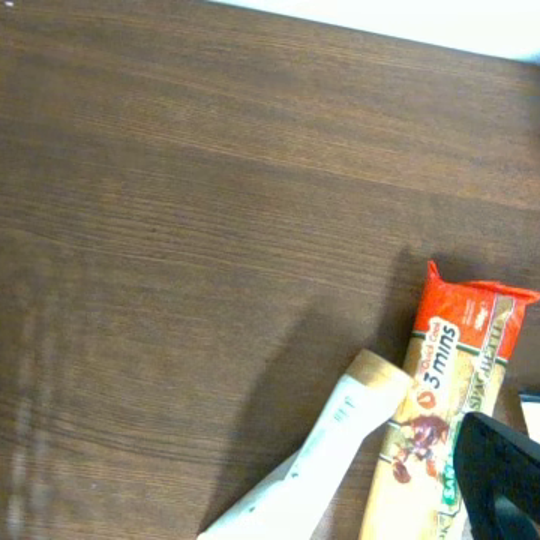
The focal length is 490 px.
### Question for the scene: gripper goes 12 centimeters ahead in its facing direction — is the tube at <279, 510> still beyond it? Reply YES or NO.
YES

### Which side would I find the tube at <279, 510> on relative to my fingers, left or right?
right

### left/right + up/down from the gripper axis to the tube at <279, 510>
5.0 centimeters right / 28.2 centimeters down

